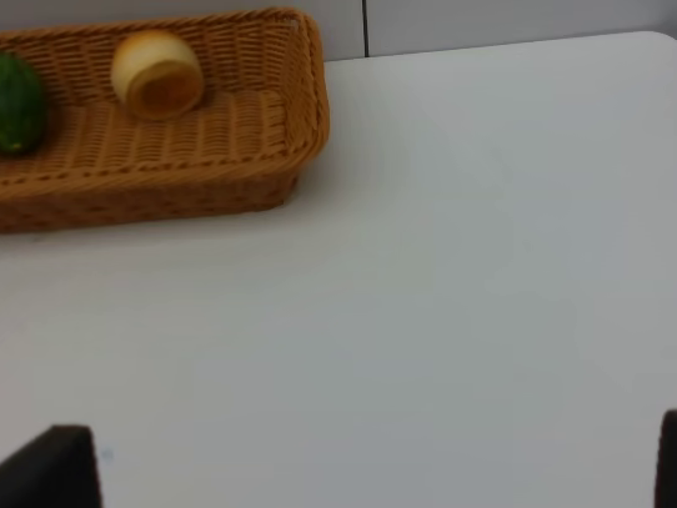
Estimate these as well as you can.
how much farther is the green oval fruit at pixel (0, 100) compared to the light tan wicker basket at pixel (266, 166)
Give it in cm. 9.0
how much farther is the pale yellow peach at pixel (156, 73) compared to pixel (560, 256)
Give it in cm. 9.7
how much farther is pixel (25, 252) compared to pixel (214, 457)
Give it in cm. 12.3
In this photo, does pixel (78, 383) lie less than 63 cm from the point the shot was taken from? yes
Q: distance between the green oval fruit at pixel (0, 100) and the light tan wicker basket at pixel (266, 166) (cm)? 23.6
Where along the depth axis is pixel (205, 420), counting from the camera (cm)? 43.2
